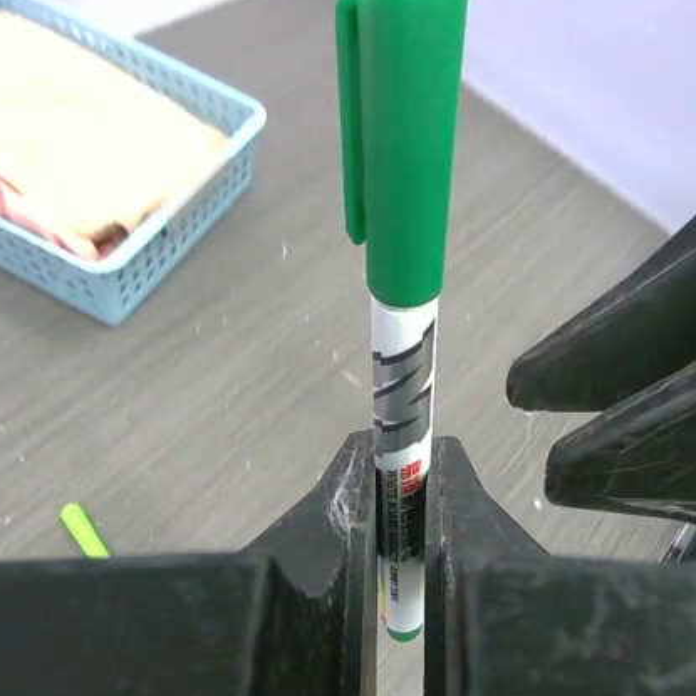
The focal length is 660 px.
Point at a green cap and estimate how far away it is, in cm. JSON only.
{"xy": [399, 24], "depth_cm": 6.7}
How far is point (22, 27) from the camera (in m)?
0.539
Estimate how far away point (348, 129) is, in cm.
7.9
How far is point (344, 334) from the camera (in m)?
0.536
